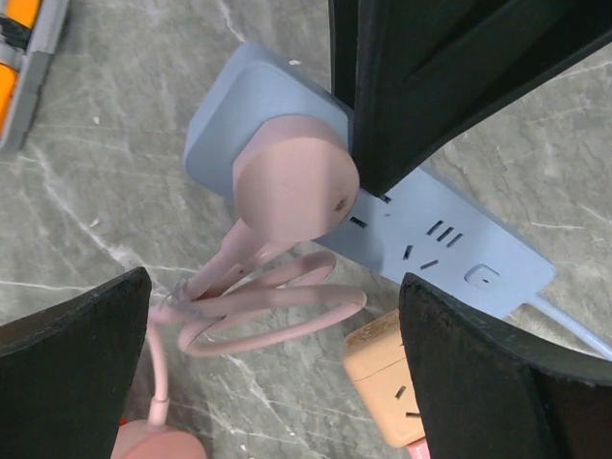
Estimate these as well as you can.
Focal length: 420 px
Could you estimate how far point (261, 353) is from the camera?
[1] 11 inches [2] 22 inches [3] 43 inches

1

closest to cam between point (436, 305) and point (484, 226)?
[1] point (484, 226) [2] point (436, 305)

2

Find which of point (602, 316) and point (214, 129) lies farther from the camera.
[1] point (214, 129) [2] point (602, 316)

2

Estimate the distance that separates point (34, 295) and point (214, 129).
[1] 11 inches [2] 18 inches

1

Between point (602, 316) and point (436, 305), what's the distance?
[1] 9 inches [2] 21 inches [3] 6 inches [4] 13 inches

1

What's the distance from my viewpoint to point (34, 295)?
[1] 18 inches [2] 8 inches [3] 12 inches

3

Estimate how far from the lens point (199, 393) is.
[1] 12 inches [2] 3 inches [3] 6 inches

1

